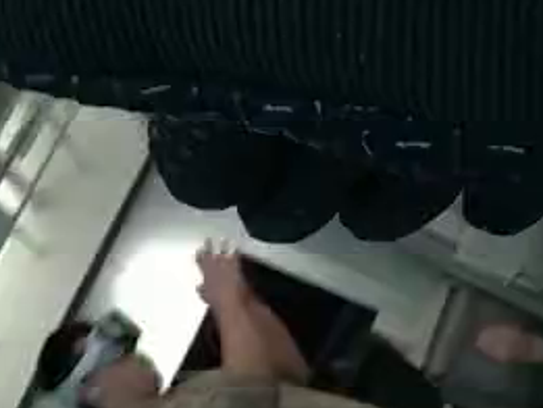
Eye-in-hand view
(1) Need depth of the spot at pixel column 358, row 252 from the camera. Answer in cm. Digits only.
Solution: 447.5
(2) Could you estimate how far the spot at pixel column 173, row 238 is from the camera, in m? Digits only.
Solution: 4.620
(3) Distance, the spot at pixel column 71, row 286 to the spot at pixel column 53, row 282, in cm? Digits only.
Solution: 10.6
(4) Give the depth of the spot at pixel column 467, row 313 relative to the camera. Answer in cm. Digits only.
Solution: 416.7
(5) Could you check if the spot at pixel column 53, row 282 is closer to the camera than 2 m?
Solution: No.
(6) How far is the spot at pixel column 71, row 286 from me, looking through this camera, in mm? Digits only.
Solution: 4546
